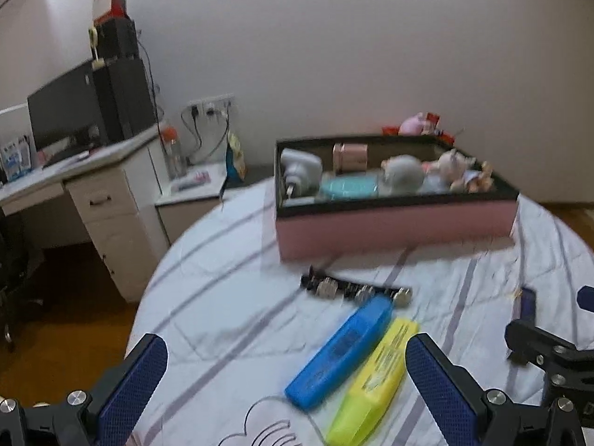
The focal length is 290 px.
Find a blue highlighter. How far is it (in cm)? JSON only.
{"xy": [339, 351], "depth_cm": 17.4}
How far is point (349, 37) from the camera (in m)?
1.06
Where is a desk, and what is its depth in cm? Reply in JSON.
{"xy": [56, 178], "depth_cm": 86.5}
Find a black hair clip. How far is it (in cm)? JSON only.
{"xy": [354, 289], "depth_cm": 22.2}
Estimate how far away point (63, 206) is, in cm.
157.1
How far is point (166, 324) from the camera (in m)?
0.22
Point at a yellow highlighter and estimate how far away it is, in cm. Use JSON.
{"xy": [372, 396], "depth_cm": 14.4}
